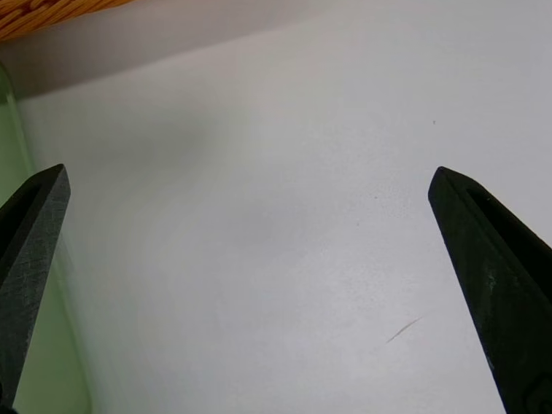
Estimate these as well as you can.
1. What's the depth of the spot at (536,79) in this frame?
32.2 cm
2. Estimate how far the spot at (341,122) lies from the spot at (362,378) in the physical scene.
16.4 cm
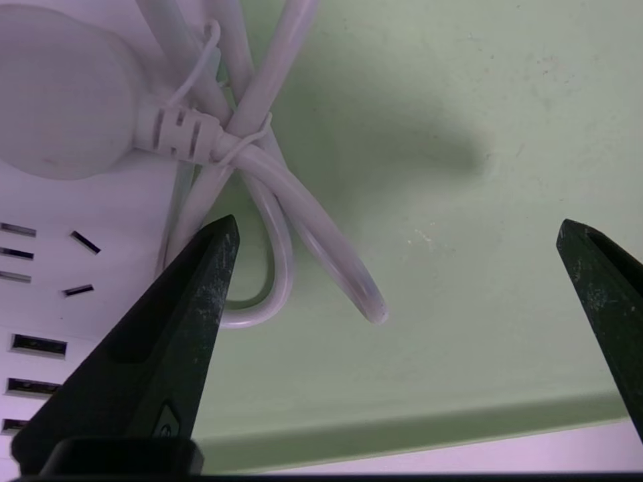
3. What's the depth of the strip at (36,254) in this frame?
11.1 cm
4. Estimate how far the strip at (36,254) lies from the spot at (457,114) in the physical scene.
12.7 cm
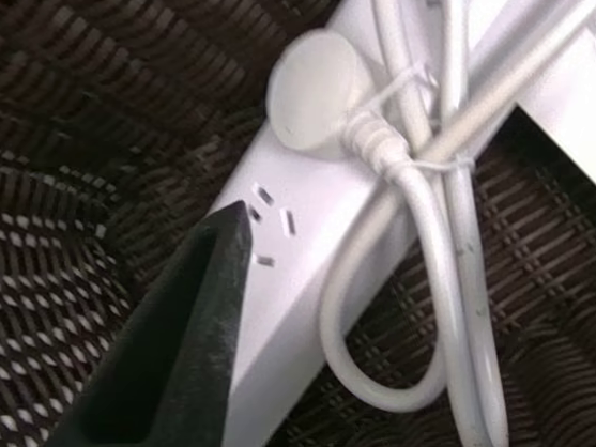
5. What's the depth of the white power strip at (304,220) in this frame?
19.3 cm
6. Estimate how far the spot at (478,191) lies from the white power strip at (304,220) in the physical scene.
7.7 cm
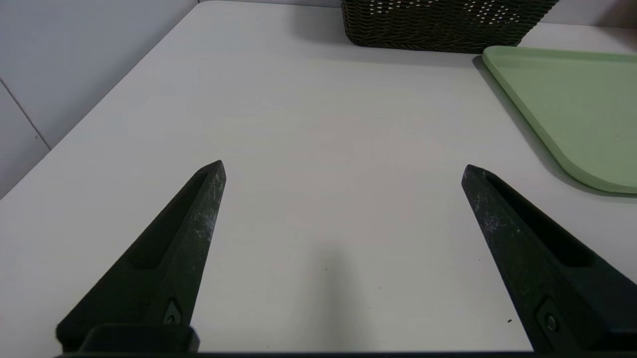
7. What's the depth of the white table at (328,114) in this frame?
31.5 cm
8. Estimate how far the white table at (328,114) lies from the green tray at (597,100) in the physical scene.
30.8 cm
